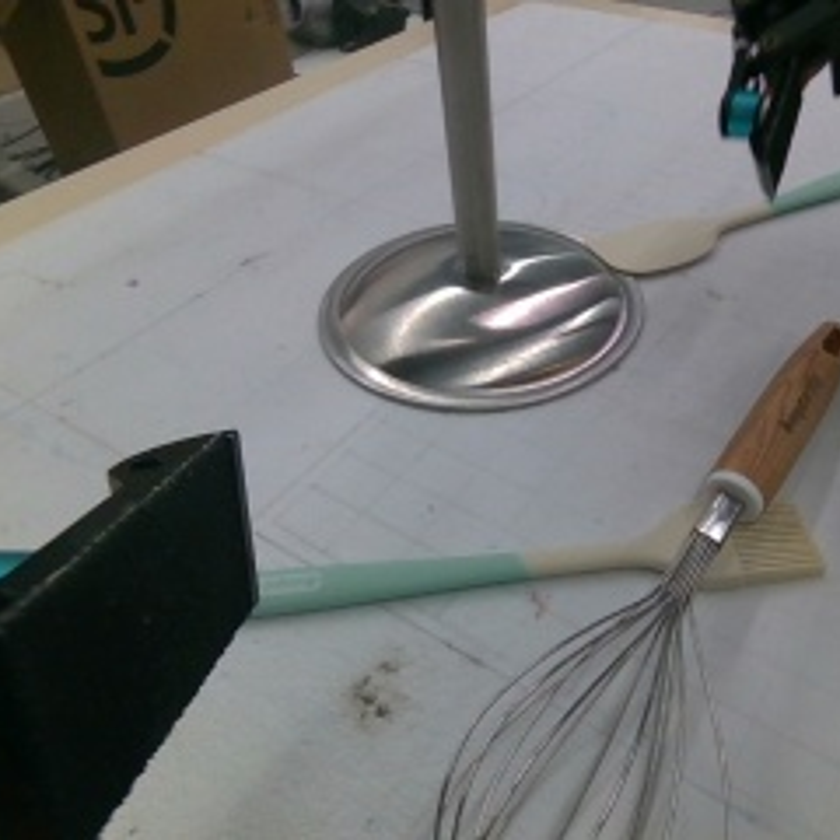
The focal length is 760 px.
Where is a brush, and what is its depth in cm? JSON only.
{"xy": [768, 554], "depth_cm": 24.2}
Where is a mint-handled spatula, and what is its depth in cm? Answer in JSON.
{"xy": [649, 250], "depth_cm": 38.3}
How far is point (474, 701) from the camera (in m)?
0.212
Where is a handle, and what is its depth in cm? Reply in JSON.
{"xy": [757, 460], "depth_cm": 24.9}
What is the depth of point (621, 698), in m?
0.212
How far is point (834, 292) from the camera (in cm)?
36.0
